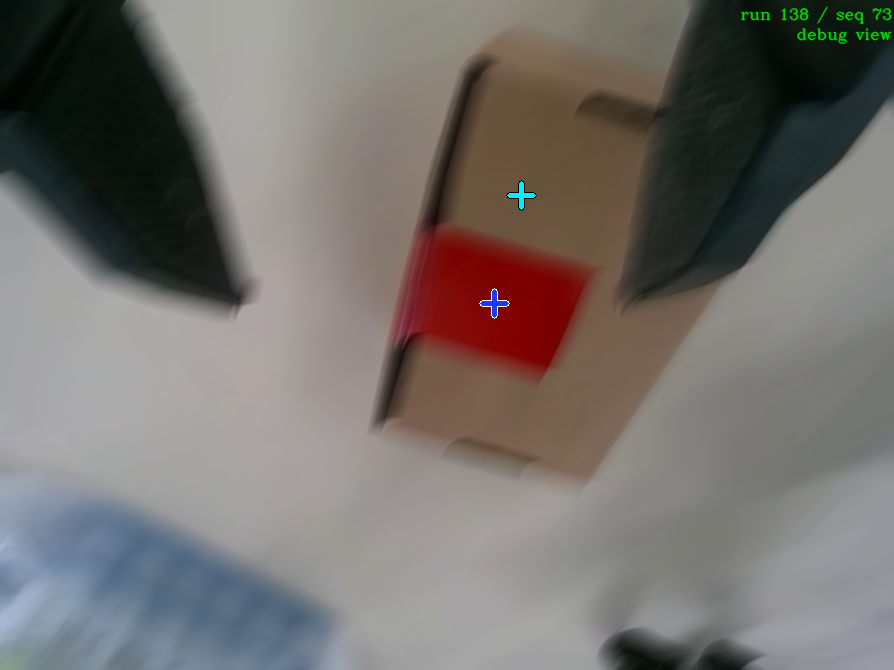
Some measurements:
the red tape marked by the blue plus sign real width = 5 cm
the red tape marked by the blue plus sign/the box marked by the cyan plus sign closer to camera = The box
